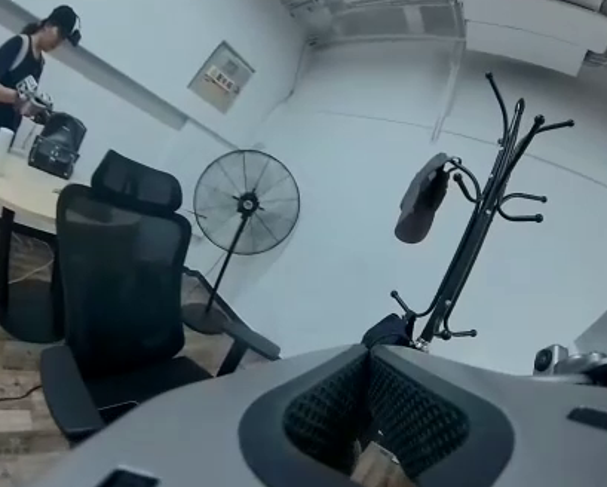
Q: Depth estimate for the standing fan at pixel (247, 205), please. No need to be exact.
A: About 183 centimetres.
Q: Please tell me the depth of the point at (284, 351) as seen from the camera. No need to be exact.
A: It's 184 centimetres away.
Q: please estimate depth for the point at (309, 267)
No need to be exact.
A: 187 centimetres from the camera.
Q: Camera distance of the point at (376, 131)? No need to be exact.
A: It's roughly 183 centimetres from the lens.
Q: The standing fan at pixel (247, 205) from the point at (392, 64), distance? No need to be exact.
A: Roughly 209 centimetres in a straight line.
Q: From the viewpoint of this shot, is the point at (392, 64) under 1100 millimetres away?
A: no
